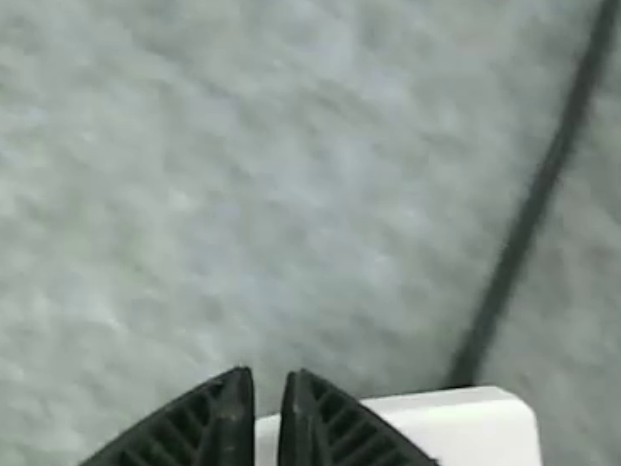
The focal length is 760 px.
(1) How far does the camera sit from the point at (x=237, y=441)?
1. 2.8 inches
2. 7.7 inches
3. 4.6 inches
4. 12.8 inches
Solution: 3. 4.6 inches
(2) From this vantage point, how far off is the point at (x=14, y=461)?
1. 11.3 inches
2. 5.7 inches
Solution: 2. 5.7 inches
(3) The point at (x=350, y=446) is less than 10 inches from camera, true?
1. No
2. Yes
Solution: 2. Yes
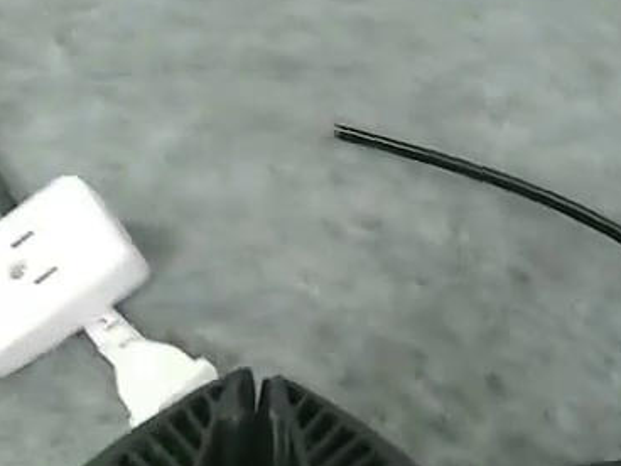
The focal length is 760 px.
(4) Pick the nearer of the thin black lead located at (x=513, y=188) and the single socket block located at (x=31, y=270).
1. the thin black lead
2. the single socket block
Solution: 2. the single socket block
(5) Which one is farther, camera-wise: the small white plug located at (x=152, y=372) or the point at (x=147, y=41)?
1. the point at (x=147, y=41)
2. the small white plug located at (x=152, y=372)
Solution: 1. the point at (x=147, y=41)
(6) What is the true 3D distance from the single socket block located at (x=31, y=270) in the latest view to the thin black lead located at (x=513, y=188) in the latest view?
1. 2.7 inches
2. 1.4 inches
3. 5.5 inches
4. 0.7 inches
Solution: 3. 5.5 inches
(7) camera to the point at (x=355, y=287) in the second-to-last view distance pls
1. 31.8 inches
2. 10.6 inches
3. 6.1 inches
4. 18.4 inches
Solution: 3. 6.1 inches
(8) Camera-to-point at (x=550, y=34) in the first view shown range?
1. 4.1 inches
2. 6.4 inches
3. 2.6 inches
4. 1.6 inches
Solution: 2. 6.4 inches
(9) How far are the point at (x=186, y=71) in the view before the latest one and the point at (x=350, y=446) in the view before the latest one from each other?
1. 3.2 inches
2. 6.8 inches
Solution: 1. 3.2 inches
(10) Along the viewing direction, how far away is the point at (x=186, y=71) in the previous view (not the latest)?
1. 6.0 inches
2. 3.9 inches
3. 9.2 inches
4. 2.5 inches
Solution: 1. 6.0 inches
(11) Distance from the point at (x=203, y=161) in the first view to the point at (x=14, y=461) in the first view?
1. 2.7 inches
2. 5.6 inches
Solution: 1. 2.7 inches
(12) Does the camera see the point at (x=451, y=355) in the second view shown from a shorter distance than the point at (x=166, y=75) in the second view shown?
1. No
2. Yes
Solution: 2. Yes
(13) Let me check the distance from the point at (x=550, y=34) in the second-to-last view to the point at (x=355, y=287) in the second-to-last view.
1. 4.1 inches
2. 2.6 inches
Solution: 2. 2.6 inches
